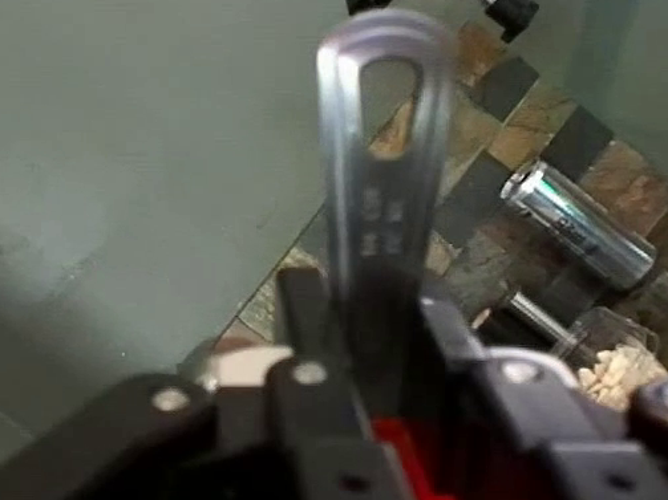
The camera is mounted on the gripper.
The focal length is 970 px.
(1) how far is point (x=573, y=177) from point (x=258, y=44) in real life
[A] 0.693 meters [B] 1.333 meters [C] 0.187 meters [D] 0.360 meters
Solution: D
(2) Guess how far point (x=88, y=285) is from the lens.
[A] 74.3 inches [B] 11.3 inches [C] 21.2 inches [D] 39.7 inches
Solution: D
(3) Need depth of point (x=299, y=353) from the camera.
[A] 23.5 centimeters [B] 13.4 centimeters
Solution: B
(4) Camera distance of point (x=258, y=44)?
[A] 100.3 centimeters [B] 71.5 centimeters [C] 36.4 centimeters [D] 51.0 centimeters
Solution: A
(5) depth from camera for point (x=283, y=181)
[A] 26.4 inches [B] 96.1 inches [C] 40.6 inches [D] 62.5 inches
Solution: C
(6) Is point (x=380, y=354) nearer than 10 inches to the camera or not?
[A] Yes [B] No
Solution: A
